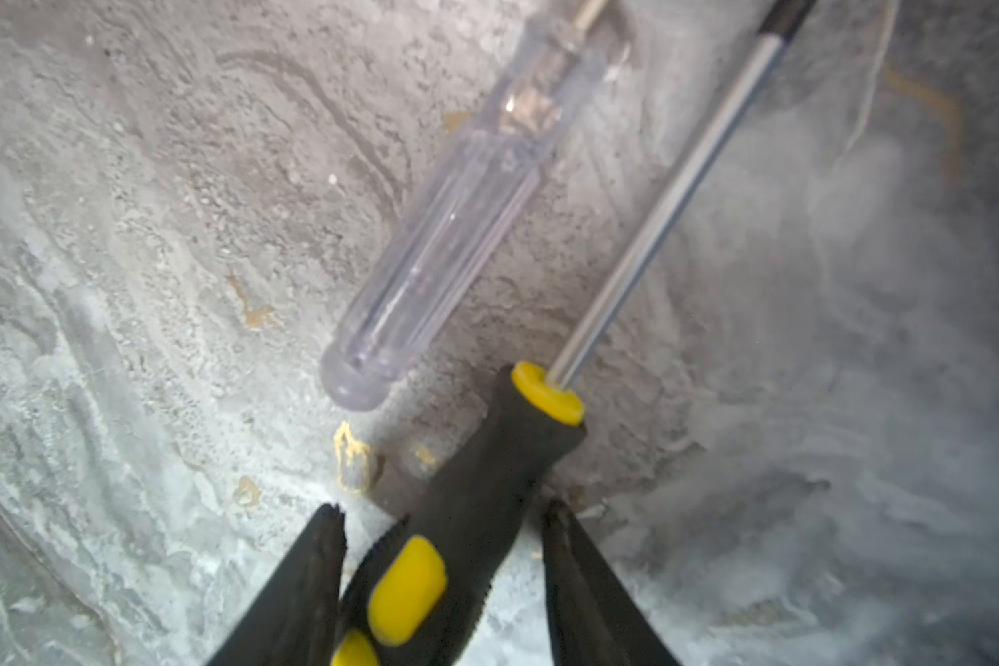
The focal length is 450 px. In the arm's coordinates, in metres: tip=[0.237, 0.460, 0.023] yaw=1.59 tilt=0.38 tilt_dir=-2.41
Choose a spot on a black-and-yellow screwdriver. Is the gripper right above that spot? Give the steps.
Black-and-yellow screwdriver: at (423, 579)
Going straight down, the gripper lands at: (434, 529)
Error right in the picture ≈ 0.002 m
Error up in the picture ≈ 0.004 m
Picture right, in the arm's axes = (cos(yaw), sin(yaw)) = (cos(1.59), sin(1.59)) = (-0.019, 1.000)
Picture up, in the arm's axes = (-sin(yaw), cos(yaw)) = (-1.000, -0.019)
Move = error right × picture right + error up × picture up = 0.002 × (-0.019, 1.000) + 0.004 × (-1.000, -0.019) = (-0.004, 0.002) m
Goal = tip + move = (0.237, 0.460) + (-0.004, 0.002) = (0.233, 0.462) m
Distance to move = √((-0.004)² + 0.002²) = 0.004 m
Lined up (within 0.02 m)? 0.004 < 0.02, so yes
